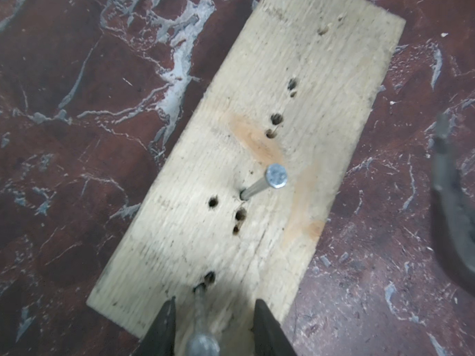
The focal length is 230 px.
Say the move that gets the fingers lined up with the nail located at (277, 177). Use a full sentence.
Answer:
Depth aside, aligning with the nail located at (277, 177) needs a move of 18 millimetres right and 58 millimetres up.
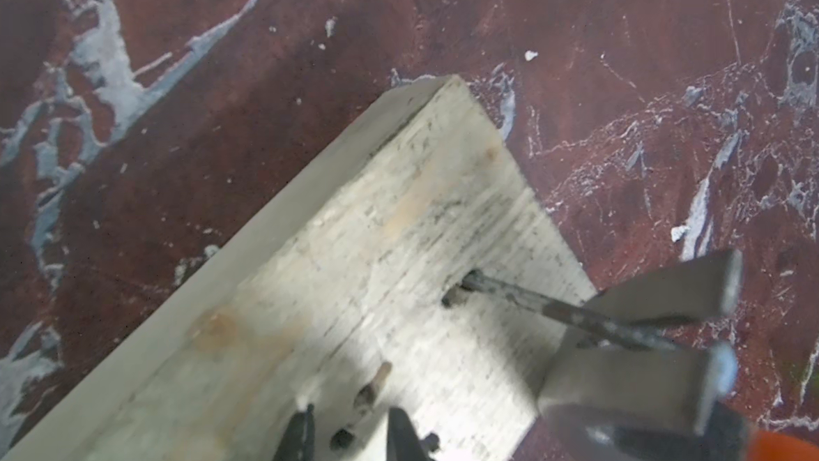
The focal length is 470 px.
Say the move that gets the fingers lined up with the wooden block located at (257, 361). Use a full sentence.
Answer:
Depth aside, aligning with the wooden block located at (257, 361) needs a move of 18 millimetres left and 11 millimetres up.
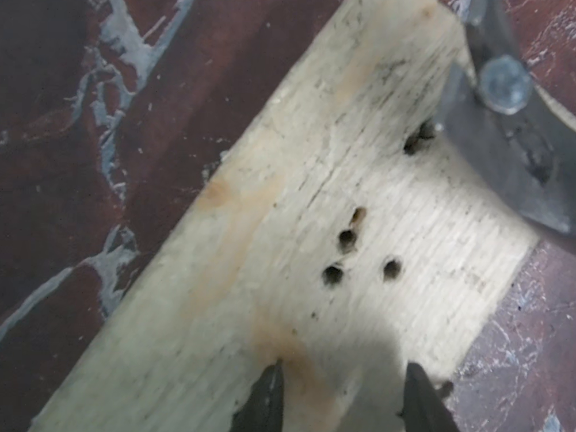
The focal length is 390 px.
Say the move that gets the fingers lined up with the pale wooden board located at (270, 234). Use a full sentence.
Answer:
Depth aside, aligning with the pale wooden board located at (270, 234) needs a move of 19 millimetres left and 26 millimetres up.
